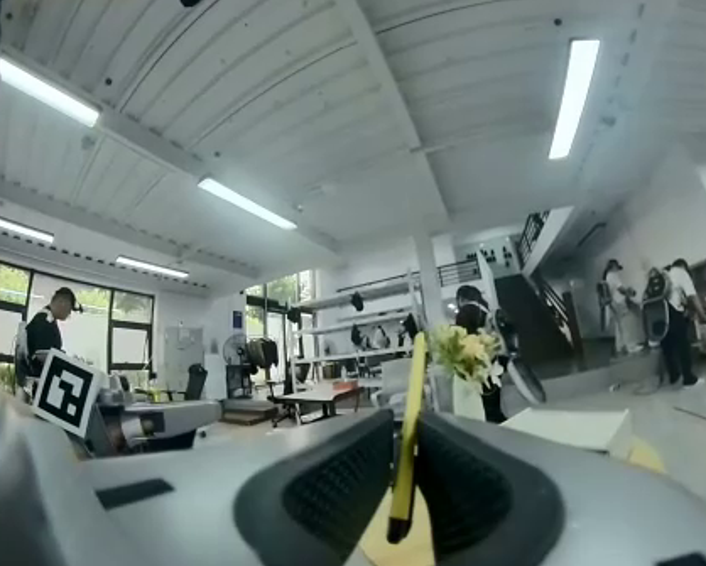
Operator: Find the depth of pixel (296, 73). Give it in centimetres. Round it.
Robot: 166 cm
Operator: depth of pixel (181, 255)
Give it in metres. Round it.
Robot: 4.21 m
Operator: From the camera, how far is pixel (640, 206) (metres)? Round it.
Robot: 2.37 m
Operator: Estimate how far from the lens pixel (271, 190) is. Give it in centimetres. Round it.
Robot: 307 cm
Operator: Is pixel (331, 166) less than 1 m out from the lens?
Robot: No
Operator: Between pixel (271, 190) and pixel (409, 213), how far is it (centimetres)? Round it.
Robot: 201 cm
